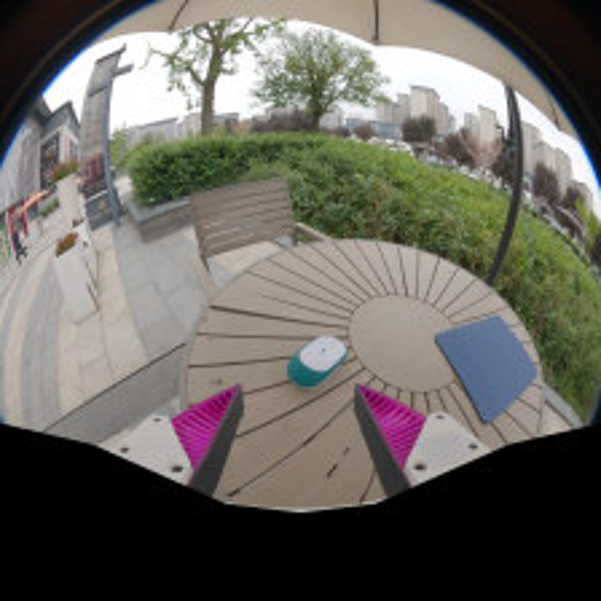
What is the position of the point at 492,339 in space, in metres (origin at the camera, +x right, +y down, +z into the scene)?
(0.413, 0.086, 0.371)

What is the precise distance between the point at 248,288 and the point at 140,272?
6.605 feet

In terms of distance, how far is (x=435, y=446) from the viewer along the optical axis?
2.76 inches

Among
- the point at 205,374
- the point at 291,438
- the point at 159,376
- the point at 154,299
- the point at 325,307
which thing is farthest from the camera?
the point at 154,299

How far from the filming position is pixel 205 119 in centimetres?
315.5

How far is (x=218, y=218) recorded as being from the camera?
91.0 centimetres

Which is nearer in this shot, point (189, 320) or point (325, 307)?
point (325, 307)

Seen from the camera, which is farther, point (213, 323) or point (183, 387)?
point (213, 323)

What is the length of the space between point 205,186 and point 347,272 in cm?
308.8

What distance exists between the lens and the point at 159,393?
39.82 inches

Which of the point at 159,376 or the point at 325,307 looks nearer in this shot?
the point at 325,307

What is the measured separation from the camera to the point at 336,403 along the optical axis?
295 millimetres

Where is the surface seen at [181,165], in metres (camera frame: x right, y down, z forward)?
(-1.558, -1.751, 2.380)

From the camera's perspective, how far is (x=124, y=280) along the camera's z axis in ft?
5.83

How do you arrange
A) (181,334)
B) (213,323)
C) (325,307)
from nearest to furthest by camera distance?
1. (213,323)
2. (325,307)
3. (181,334)

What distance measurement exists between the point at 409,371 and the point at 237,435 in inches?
10.69

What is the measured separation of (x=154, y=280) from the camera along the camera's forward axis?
1.78 metres

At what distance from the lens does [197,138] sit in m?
2.40

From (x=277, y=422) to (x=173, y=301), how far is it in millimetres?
1605

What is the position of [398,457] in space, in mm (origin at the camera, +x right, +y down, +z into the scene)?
(39, 63, 72)

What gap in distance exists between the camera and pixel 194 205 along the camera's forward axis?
84.4 cm

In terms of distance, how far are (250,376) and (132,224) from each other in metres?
4.05

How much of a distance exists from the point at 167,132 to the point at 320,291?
528.7 cm
